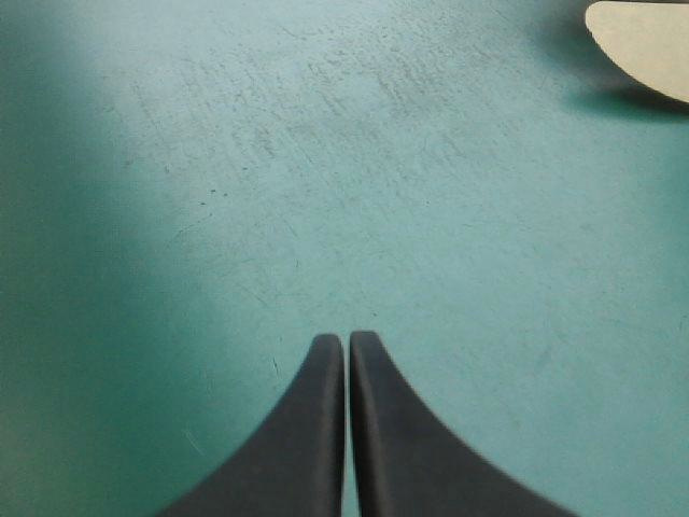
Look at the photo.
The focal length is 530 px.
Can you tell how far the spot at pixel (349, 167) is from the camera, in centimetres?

~39.4 cm.

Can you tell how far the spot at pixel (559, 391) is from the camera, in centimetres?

~27.6 cm.

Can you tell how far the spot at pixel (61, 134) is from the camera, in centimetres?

~44.4 cm.

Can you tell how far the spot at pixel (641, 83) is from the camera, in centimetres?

~43.4 cm.

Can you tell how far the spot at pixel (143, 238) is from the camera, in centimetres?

~36.3 cm.

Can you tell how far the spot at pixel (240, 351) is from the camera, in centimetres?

~30.3 cm.

